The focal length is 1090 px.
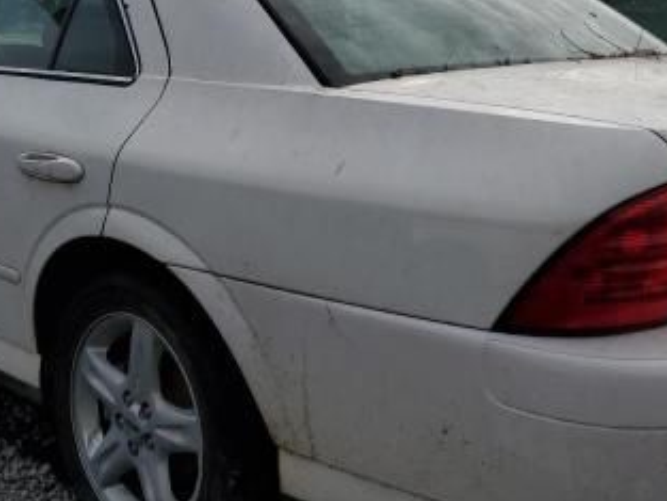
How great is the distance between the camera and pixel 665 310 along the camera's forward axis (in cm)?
179

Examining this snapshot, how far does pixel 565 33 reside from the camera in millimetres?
2719

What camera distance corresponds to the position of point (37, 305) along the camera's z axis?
266 cm

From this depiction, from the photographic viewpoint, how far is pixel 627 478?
1738 millimetres

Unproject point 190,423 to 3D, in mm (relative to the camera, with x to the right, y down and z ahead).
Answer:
(-302, 364, 2355)

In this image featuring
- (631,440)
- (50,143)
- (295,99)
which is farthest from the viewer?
(50,143)

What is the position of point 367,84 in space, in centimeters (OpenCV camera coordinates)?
(7, -32, 212)

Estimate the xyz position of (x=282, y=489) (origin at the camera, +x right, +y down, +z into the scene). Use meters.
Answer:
(-0.10, 0.47, 2.21)

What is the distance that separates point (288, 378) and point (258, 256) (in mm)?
234

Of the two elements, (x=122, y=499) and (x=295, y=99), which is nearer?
(x=295, y=99)

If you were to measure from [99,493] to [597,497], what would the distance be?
133 centimetres

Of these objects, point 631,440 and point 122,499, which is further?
point 122,499

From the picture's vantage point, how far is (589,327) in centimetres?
176

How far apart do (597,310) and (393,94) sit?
0.57 metres

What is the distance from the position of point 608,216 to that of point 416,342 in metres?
0.38

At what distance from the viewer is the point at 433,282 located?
72.1 inches

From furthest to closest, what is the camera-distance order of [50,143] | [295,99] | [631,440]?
[50,143] > [295,99] > [631,440]

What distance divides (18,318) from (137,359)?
1.49 ft

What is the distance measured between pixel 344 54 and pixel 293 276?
0.50 m

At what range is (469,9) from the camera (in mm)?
2590

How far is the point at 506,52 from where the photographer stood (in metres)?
2.46

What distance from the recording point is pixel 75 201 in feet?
8.05

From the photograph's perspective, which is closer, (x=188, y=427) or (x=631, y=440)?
(x=631, y=440)
